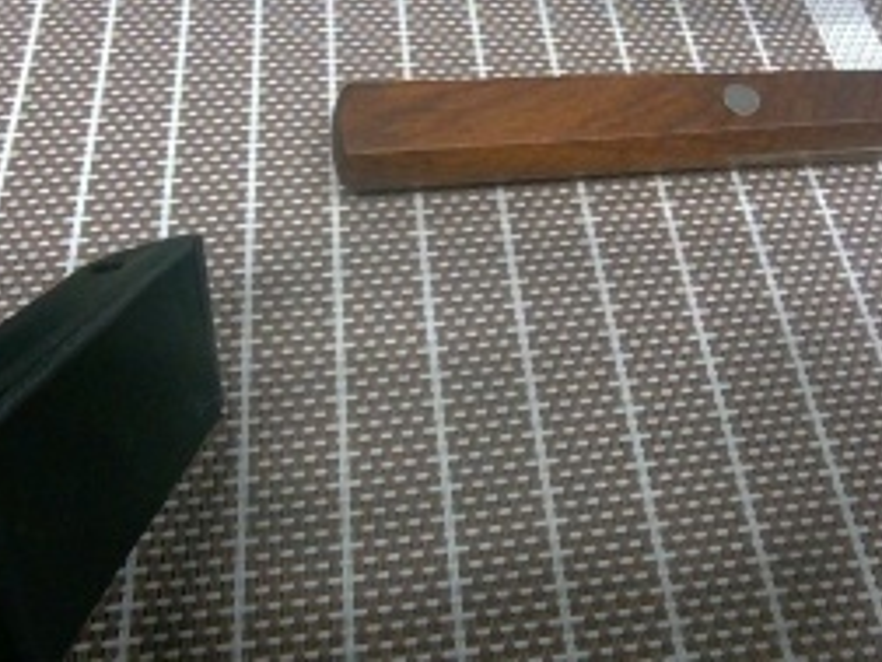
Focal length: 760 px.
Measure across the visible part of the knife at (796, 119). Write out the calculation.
Physical size ≈ 1.5 cm
Edges: (795, 70), (797, 158)
Apparent size = √((797 − 795)² + (158 − 70)²) = 88 px
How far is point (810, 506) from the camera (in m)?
0.099
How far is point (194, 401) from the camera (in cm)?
8.2
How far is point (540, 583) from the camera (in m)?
0.093
